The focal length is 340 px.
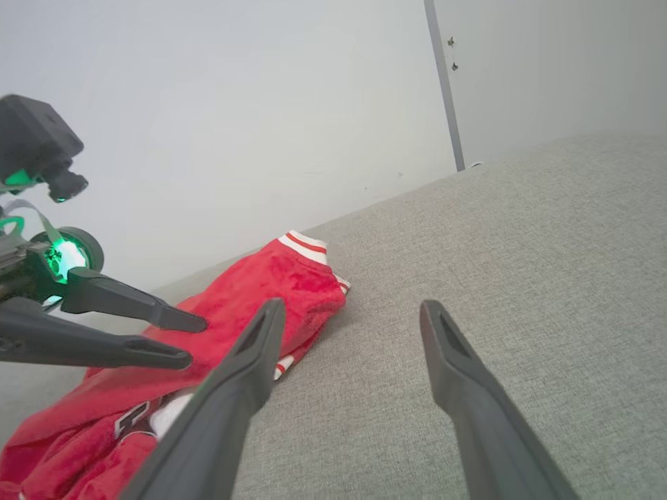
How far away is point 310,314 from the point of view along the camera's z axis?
0.731 ft

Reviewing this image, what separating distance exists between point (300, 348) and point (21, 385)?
14.64 inches

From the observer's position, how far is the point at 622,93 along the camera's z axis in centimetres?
61.1

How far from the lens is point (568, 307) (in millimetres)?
197

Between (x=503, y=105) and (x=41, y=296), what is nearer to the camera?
(x=41, y=296)

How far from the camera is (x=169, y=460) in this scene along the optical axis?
6.0 centimetres

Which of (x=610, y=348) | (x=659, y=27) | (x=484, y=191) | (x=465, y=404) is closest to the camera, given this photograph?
(x=465, y=404)

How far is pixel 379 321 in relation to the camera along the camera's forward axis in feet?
0.790

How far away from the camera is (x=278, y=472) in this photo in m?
0.187

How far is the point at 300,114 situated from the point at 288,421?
0.474 meters

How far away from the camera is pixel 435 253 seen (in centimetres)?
28.1

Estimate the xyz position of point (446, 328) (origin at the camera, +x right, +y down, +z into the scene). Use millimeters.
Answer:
(30, 21, 91)

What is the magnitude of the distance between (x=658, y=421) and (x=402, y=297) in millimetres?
150

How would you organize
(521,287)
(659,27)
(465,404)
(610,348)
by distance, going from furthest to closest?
(659,27)
(521,287)
(610,348)
(465,404)

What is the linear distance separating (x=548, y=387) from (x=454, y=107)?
1.835ft

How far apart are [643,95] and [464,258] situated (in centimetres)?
67.5

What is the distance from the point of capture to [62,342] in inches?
6.42

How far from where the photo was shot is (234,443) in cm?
7.3

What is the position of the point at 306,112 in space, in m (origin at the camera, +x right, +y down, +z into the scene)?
(-0.043, -0.220, 0.554)

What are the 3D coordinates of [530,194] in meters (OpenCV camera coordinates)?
(0.182, -0.051, 0.309)

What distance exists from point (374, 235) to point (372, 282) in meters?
0.079

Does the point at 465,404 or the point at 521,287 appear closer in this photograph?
the point at 465,404

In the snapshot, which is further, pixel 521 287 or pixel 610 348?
pixel 521 287
